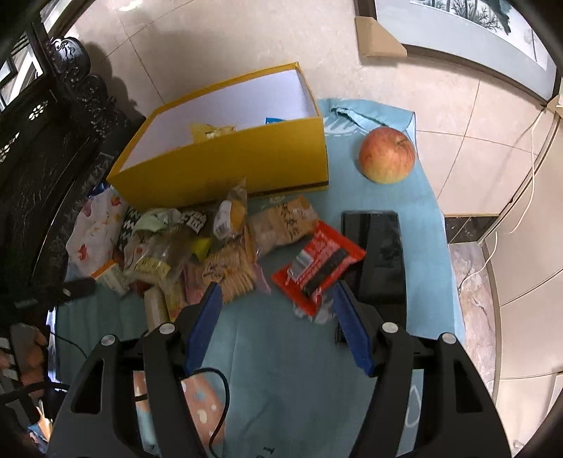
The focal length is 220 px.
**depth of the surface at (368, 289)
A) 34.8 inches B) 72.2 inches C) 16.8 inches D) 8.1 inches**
D

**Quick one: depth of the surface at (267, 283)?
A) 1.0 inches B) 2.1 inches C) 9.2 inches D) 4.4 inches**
C

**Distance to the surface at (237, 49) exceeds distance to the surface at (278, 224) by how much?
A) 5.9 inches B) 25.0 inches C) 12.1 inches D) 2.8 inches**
D

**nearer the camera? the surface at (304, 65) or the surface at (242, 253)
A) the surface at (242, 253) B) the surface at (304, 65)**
A

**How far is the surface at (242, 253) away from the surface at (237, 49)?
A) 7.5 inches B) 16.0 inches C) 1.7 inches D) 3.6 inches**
B

